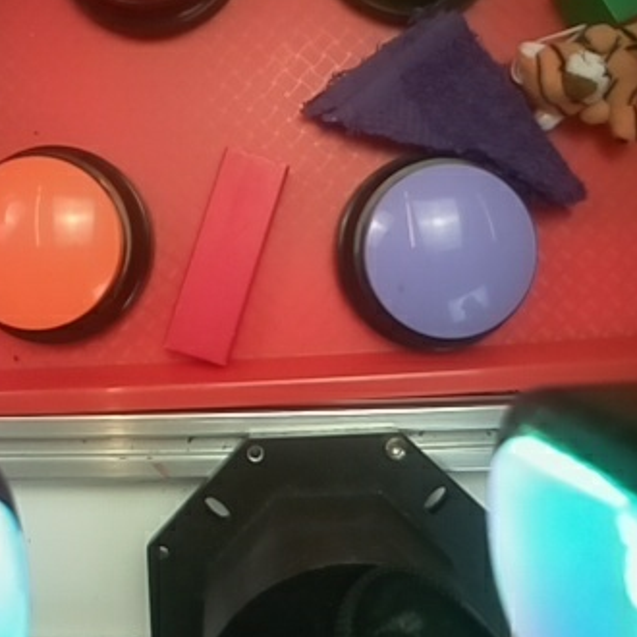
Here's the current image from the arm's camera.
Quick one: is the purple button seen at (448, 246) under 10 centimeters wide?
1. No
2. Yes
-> 2
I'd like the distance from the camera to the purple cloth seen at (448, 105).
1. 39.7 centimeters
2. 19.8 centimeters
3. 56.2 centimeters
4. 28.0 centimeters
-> 4
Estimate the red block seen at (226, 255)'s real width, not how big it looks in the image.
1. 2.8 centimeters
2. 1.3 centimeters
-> 1
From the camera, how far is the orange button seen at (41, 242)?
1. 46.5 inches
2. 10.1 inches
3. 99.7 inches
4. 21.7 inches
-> 2
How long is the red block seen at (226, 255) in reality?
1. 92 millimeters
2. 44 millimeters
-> 1
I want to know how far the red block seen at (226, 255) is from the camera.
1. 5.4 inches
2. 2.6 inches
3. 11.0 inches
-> 3
